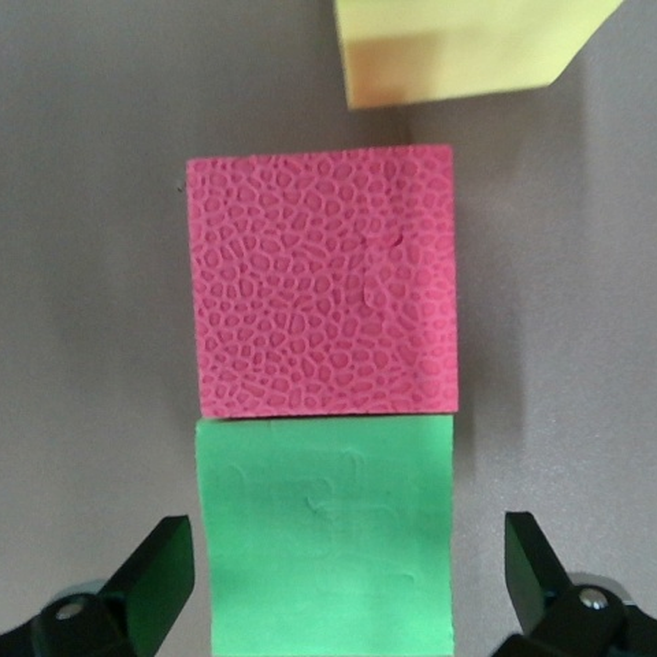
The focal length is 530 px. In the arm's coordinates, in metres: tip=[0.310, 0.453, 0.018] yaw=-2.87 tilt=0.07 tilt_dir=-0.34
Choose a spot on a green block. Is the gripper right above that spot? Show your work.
Green block: at (327, 509)
Spot straight below the gripper: (348, 523)
Gap right in the image ≈ 0.000 m
Gap up in the image ≈ 0.024 m
Image right, in the arm's axes = (cos(yaw), sin(yaw)) = (cos(-2.87), sin(-2.87)) = (-0.963, -0.268)
Image up, in the arm's axes = (-sin(yaw), cos(yaw)) = (0.268, -0.963)
Move = gap right * image right + gap up * image up = 0.000 * (-0.963, -0.268) + 0.024 * (0.268, -0.963) = (0.006, -0.023) m
Goal = tip + move = (0.310, 0.453) + (0.006, -0.023) = (0.316, 0.430) m
Distance to move = sqrt(0.006^2 + (-0.023)^2) = 0.024 m
Lined up (within 0.02 m)? 0.024 >= 0.02, so no
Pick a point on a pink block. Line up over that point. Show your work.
Pink block: at (323, 273)
Spot straight below the gripper: (348, 523)
Gap right in the image ≈ 0.002 m
Gap up in the image ≈ 0.076 m
Image right, in the arm's axes = (cos(yaw), sin(yaw)) = (cos(-2.87), sin(-2.87)) = (-0.963, -0.268)
Image up, in the arm's axes = (-sin(yaw), cos(yaw)) = (0.268, -0.963)
Move = gap right * image right + gap up * image up = 0.002 * (-0.963, -0.268) + 0.076 * (0.268, -0.963) = (0.018, -0.074) m
Goal = tip + move = (0.310, 0.453) + (0.018, -0.074) = (0.328, 0.379) m
Distance to move = sqrt(0.018^2 + (-0.074)^2) = 0.076 m
Already lined up (within 0.02 m)? 0.076 >= 0.02, so no
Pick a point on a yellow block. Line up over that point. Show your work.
Yellow block: at (409, 51)
Spot straight below the gripper: (348, 523)
Gap right in the image ≈ 0.020 m
Gap up in the image ≈ 0.136 m
Image right, in the arm's axes = (cos(yaw), sin(yaw)) = (cos(-2.87), sin(-2.87)) = (-0.963, -0.268)
Image up, in the arm's axes = (-sin(yaw), cos(yaw)) = (0.268, -0.963)
Move = gap right * image right + gap up * image up = 0.020 * (-0.963, -0.268) + 0.136 * (0.268, -0.963) = (0.017, -0.136) m
Goal = tip + move = (0.310, 0.453) + (0.017, -0.136) = (0.327, 0.317) m
Distance to move = sqrt(0.017^2 + (-0.136)^2) = 0.137 m
Already lined up (within 0.02 m)? 0.137 >= 0.02, so no
